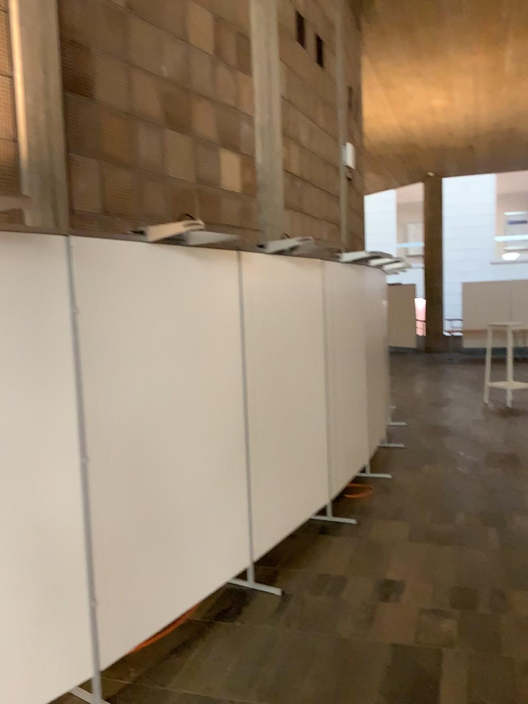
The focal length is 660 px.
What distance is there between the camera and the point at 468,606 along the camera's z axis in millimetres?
3396

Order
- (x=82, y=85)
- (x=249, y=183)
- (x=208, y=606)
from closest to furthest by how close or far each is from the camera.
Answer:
1. (x=82, y=85)
2. (x=208, y=606)
3. (x=249, y=183)

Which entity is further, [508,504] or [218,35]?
[508,504]

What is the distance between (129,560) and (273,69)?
3425 mm

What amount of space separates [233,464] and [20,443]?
147 cm

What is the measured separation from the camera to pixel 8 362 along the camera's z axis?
2.38 metres

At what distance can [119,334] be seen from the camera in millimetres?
2837

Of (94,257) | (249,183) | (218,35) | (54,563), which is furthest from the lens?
(249,183)

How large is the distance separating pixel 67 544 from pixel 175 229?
1461 millimetres

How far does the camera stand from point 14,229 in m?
2.34

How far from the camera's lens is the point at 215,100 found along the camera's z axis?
393 cm

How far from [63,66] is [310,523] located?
10.8ft

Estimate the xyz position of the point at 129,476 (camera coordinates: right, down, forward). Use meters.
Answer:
(-0.60, 0.55, 2.90)

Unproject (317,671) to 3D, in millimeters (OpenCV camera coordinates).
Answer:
(234, 1406, 2873)

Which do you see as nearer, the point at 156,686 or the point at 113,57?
the point at 156,686

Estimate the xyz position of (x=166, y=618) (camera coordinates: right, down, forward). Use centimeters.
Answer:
(-47, 128, 313)

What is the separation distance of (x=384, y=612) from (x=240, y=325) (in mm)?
1714

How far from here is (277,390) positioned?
4.13m

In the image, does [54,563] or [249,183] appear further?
[249,183]

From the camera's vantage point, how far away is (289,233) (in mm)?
4790

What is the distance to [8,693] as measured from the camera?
7.91 ft

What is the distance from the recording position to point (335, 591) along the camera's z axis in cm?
366

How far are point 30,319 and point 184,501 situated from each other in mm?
1271
